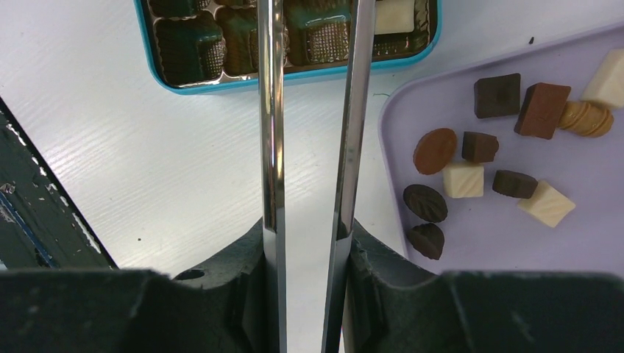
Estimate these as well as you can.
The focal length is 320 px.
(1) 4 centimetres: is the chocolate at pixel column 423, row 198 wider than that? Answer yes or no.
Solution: no
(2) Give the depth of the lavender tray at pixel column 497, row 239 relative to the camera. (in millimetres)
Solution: I'd estimate 254 millimetres.
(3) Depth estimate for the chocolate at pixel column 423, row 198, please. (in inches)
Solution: Maybe 9.4 inches.
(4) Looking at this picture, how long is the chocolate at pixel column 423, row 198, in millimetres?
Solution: It's 37 millimetres long.
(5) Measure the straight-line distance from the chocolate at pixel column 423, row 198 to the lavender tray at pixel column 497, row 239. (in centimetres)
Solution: Approximately 7.4 centimetres.
